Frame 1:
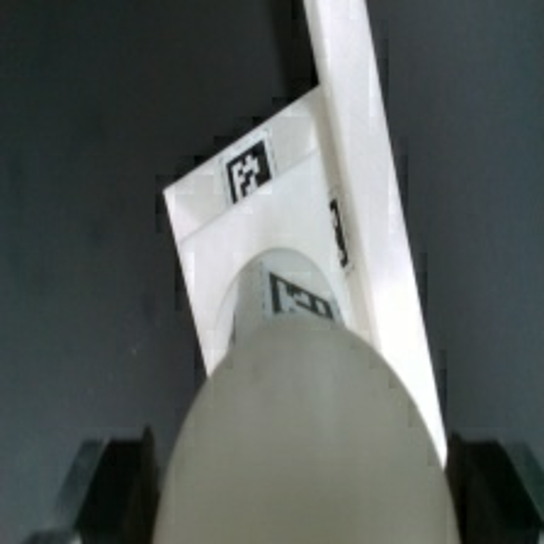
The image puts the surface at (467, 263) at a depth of 21 centimetres.
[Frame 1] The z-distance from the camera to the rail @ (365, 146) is 17 centimetres.
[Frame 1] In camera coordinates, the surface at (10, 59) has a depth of 20 centimetres.
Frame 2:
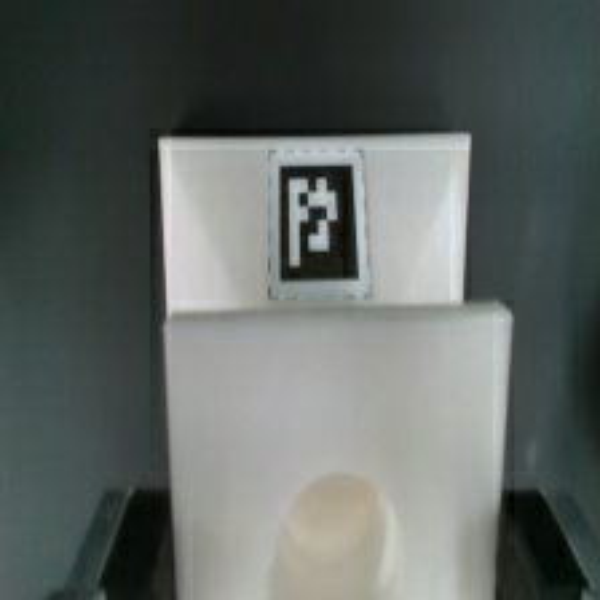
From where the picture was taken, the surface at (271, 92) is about 12 centimetres away.
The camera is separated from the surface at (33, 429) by 13 centimetres.
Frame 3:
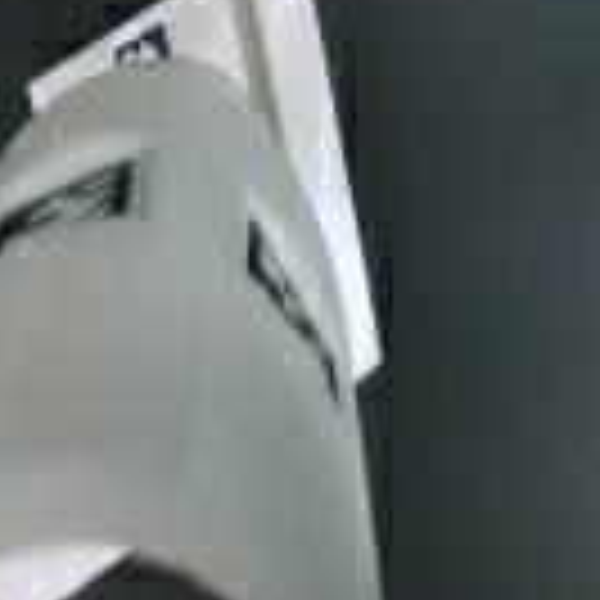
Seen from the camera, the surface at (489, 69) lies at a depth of 32 centimetres.
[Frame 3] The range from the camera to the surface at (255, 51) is 29 centimetres.
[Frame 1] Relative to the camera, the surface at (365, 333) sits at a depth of 20 centimetres.
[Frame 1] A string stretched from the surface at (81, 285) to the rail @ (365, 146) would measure 15 centimetres.
